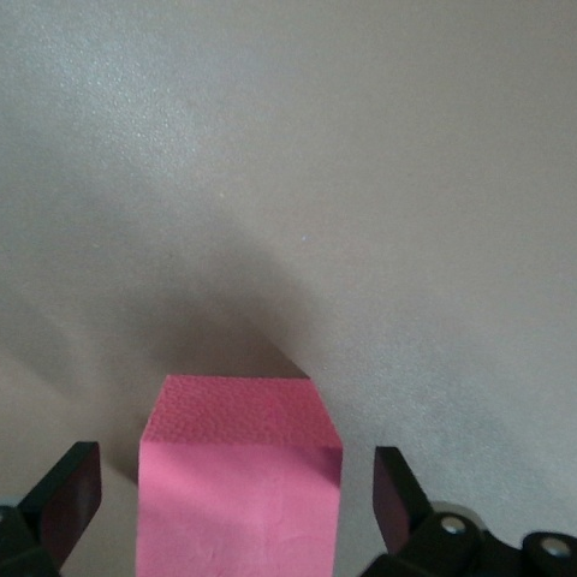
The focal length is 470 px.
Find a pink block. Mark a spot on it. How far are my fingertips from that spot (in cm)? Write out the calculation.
Where the fingertips would meet: pixel (237, 469), depth: about 16.4 cm
Pink block: pixel (241, 469), depth: about 13.6 cm
Forward = object depth - fingertip depth = 13.6 - 16.4 = -2.8 cm
Right of the fingertips: about 0.3 cm
Down from the fingertips: about -1.1 cm
Total distance = sqrt(forward^2 + right^2 + down^2) = sqrt((-2.8)^2 + 0.3^2 + (-1.1)^2) = 3.0 cm
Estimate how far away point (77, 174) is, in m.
0.179
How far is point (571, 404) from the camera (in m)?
0.206
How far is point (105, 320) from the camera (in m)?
0.188
